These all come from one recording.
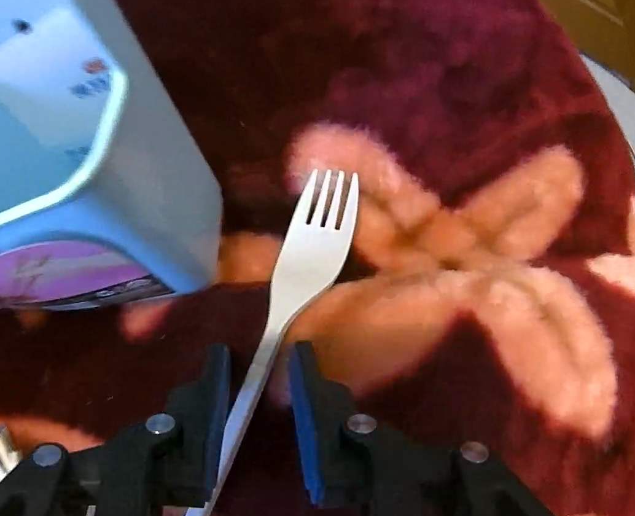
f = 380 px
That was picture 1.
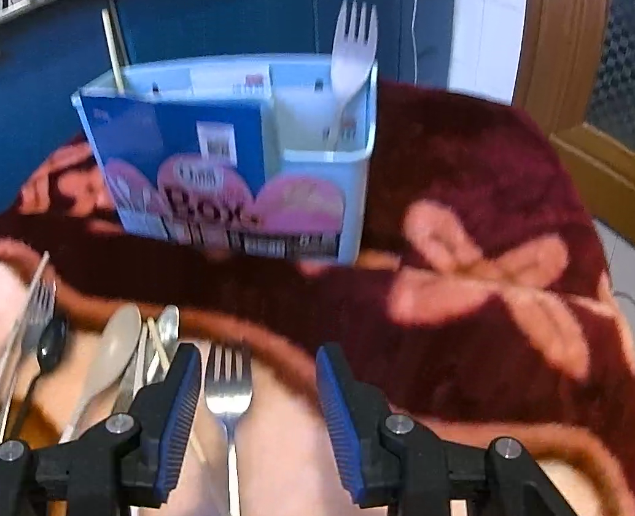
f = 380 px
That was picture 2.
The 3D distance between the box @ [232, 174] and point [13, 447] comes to 166 millimetres.
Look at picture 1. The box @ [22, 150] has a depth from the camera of 103 millimetres.
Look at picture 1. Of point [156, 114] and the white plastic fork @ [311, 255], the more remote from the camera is the white plastic fork @ [311, 255].
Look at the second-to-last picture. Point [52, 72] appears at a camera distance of 86 millimetres.
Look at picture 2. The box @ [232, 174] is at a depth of 195 millimetres.
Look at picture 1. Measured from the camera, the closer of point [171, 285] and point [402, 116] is point [171, 285].
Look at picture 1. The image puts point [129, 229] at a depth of 90 millimetres.
